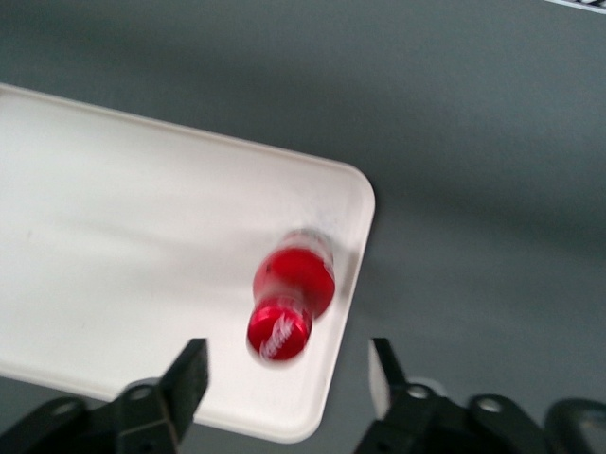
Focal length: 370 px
- the tray near (142, 218) depth (from camera): 33.3 cm
- the bottle near (288, 292) or point (500, 432) in front: point (500, 432)
- nearest to cam (point (469, 407)|point (213, 439)): point (469, 407)
- straight-line distance the bottle near (288, 292) to point (469, 407): 10.6 cm
- point (282, 133) range from camera: 32.5 cm
- point (184, 336) observed depth: 34.4 cm
- camera depth of point (351, 438): 35.6 cm
